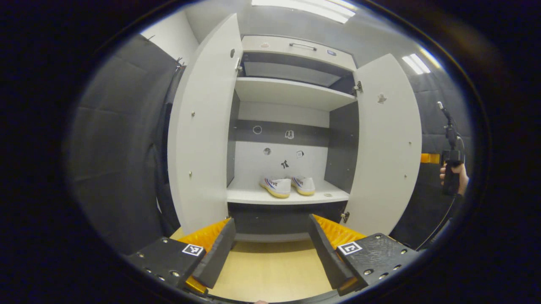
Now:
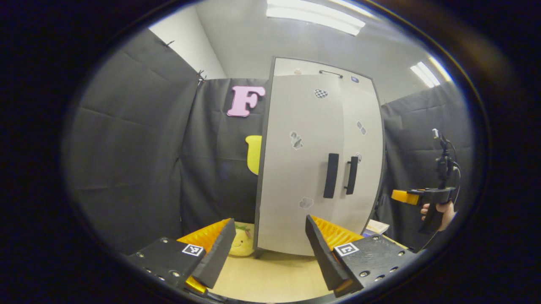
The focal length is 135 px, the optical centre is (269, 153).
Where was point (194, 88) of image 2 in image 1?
[171, 74]
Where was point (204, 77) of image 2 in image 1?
[182, 63]
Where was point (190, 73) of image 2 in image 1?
[168, 61]
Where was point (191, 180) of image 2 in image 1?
[165, 167]
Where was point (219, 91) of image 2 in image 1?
hidden
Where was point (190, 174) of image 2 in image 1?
[164, 160]
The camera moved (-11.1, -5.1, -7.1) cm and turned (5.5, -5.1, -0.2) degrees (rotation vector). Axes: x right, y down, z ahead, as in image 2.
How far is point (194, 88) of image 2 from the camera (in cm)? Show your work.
Match in image 1: (171, 74)
Lens distortion: too large to triangulate
Depth by eye ≈ 103.0 cm
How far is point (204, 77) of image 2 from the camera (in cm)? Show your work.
Match in image 1: (182, 63)
Lens distortion: too large to triangulate
Depth by eye ≈ 117.4 cm
